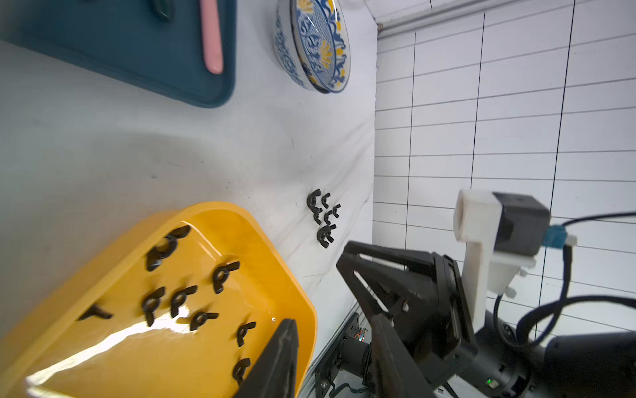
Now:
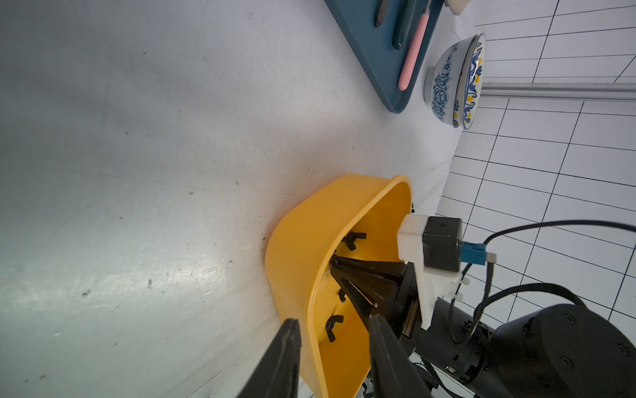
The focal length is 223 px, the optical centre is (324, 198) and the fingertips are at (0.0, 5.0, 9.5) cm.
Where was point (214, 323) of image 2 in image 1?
out of view
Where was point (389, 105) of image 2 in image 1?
[199, 99]
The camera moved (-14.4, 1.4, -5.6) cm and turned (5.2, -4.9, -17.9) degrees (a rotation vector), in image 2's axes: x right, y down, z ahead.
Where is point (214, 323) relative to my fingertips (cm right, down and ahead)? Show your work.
In image 1: out of view, so can't triangulate
Depth ≈ 16.7 cm
Right of the camera ≈ -8.3 cm
Down from the camera ≈ 8.8 cm
Offset = (right, down, depth) - fingertips = (-8.3, 8.8, 16.7) - (0.0, 5.0, 9.5) = (-8.3, 3.8, 7.2) cm
Between the fingers? no
